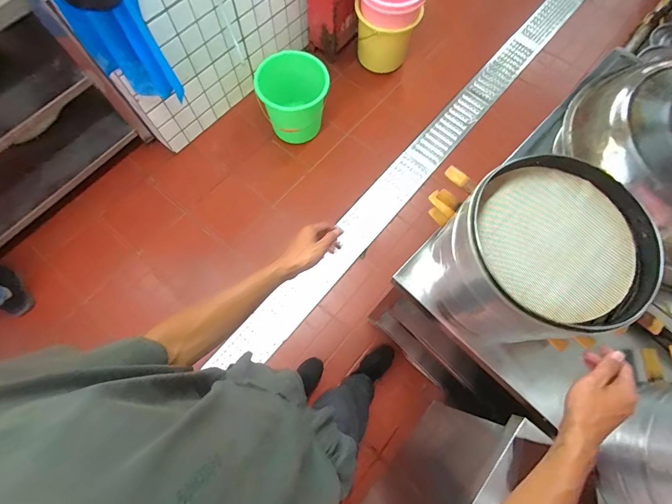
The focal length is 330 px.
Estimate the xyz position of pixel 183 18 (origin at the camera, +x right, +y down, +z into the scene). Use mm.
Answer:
(-604, -928, 1298)

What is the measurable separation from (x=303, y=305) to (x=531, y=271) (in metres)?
1.129

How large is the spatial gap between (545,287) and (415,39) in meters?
1.940

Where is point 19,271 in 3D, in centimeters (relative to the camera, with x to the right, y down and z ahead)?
(-141.1, 8.8, 146.4)

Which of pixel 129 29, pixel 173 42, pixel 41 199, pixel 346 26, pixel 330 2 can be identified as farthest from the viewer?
pixel 346 26

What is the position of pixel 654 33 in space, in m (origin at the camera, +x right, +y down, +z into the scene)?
(1.738, -1.191, 1.776)

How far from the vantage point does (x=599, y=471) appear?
2.058 feet

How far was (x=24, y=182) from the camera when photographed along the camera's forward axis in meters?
1.457

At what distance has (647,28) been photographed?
181.2 cm

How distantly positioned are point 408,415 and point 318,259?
1.092 m

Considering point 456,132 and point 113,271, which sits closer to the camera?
point 113,271

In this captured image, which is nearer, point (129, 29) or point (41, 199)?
point (129, 29)

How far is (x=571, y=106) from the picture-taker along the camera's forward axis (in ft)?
2.470

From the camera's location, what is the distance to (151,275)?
165.2 centimetres

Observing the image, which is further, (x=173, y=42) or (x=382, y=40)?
(x=382, y=40)

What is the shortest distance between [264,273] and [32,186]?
1.575 m

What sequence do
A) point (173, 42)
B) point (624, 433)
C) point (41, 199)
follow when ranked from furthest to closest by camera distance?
point (41, 199)
point (173, 42)
point (624, 433)

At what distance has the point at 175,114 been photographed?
1.540 m

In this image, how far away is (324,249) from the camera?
0.579 metres

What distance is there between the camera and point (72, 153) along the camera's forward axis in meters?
1.566

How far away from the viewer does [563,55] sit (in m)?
1.971

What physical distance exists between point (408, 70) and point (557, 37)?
3.233ft

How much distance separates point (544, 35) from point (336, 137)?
149.2 centimetres
